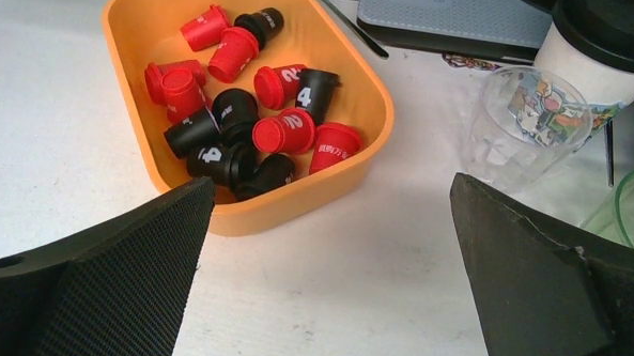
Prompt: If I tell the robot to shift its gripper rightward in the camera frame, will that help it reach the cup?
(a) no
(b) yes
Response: b

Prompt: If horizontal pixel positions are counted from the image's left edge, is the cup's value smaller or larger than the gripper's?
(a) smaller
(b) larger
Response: b

